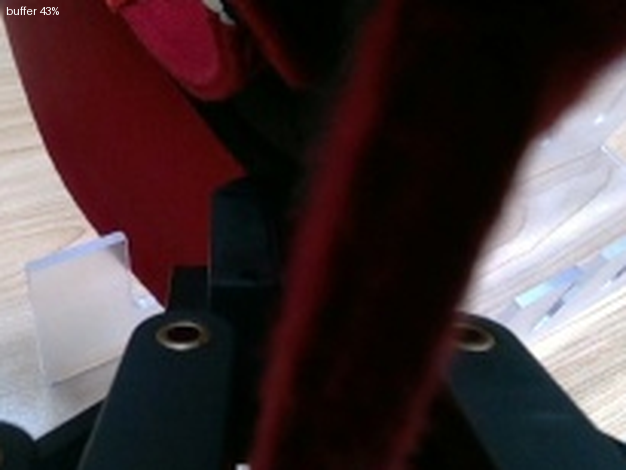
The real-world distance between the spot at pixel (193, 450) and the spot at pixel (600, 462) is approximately 0.03 m.
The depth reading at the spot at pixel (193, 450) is 0.06 m.
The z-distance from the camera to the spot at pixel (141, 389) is 0.06 m.
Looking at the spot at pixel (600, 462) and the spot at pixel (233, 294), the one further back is the spot at pixel (233, 294).
